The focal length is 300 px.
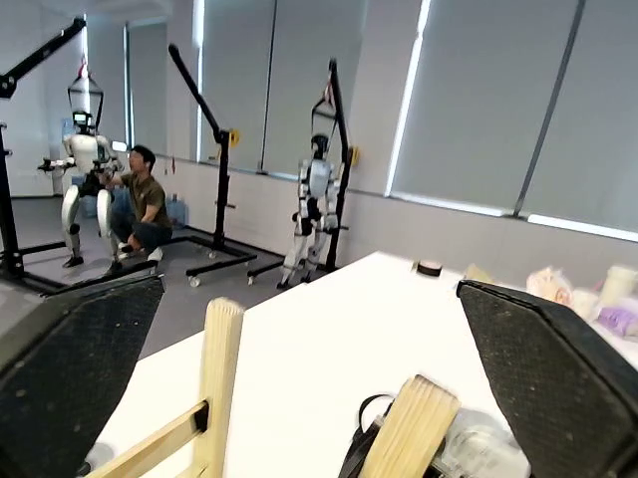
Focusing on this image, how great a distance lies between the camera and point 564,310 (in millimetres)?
69

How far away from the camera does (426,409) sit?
0.201 m

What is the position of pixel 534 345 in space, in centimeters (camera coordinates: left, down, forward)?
(-4.7, 1.8, 6.7)

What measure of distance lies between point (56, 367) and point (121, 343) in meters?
0.018

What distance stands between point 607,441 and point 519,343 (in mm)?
23

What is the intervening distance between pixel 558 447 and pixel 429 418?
0.154 m

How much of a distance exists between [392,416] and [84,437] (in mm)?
189

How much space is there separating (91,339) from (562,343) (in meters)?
0.099

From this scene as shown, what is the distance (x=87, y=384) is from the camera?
2.66 inches

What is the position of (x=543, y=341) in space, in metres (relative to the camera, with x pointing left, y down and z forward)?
(-0.048, 0.017, 0.064)

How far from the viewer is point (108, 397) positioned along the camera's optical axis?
2.95 inches

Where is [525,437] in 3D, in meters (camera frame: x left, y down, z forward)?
(-0.048, 0.041, 0.070)

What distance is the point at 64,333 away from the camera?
61mm

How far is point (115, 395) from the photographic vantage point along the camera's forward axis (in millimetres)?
78

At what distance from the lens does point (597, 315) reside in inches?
37.99

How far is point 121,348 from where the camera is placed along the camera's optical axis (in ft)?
0.254

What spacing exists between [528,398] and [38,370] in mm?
100

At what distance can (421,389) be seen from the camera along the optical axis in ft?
0.679
